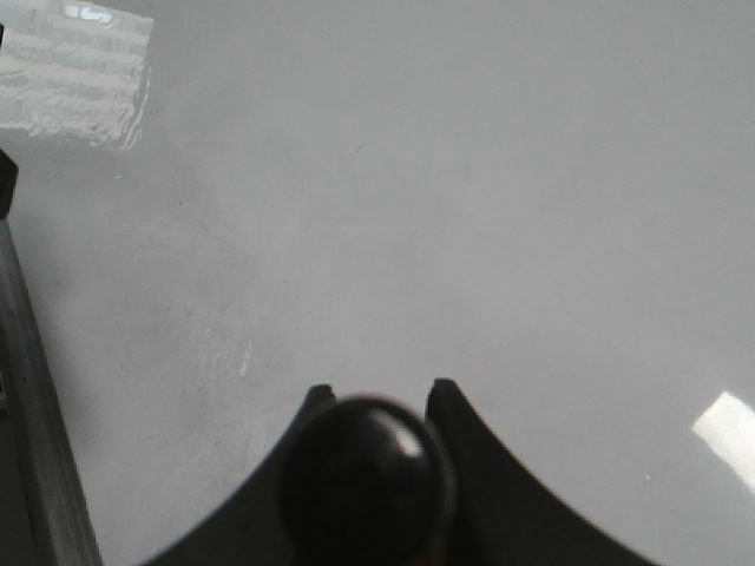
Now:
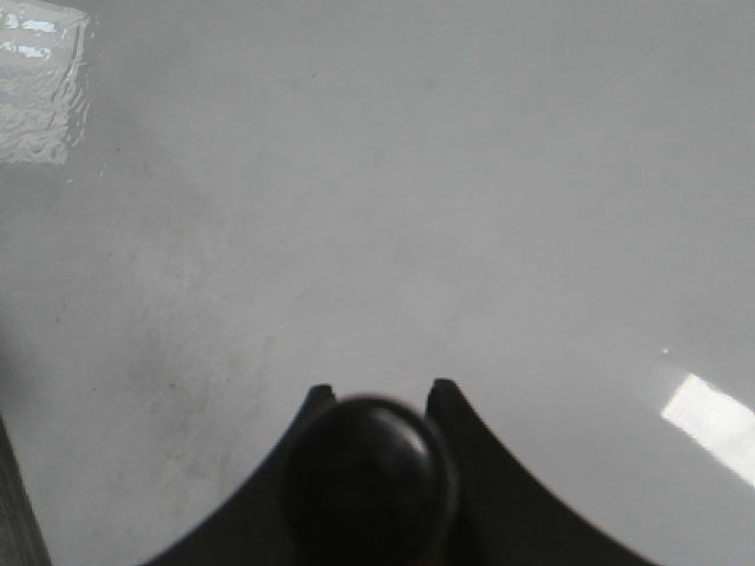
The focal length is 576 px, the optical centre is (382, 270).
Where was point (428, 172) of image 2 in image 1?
[451, 253]
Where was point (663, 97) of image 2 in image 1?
[677, 202]
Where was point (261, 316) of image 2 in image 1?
[291, 379]
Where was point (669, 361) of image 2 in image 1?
[653, 469]
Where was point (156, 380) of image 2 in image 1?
[197, 430]
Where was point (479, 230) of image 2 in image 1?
[493, 317]
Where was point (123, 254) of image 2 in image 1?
[173, 303]
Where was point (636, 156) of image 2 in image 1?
[645, 260]
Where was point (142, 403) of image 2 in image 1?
[184, 451]
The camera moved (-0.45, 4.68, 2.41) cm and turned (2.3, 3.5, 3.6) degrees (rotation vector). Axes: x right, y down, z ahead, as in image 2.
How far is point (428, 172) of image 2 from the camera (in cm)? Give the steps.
Match in image 1: (451, 253)
Lens distortion: small
Corrected for the turn = (451, 253) rotated by (-2.3, -3.5, -3.6) degrees = (415, 273)
Disparity in y = 273 - 172 = 101 px
Pixels from centre = 273 - 270 = 3 px
Depth = (focal length * move down - pixels from centre * move ahead) / disparity = (576 * 4.68 - 3 * 2.41) / 101 = (2695.68 - 7.23) / 101 = 2688.45 / 101 = 26.6 cm
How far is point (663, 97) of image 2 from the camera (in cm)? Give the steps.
Match in image 1: (677, 202)
Lens distortion: small
Corrected for the turn = (677, 202) rotated by (-2.3, -3.5, -3.6) degrees = (629, 210)
Disparity in y = 210 - 97 = 113 px
Pixels from centre = 210 - 270 = -60 px
Depth = (focal length * move down - pixels from centre * move ahead) / disparity = (576 * 4.68 - (-60) * 2.41) / 113 = (2695.68 - (-144.6)) / 113 = 2840.28 / 113 = 25.1 cm
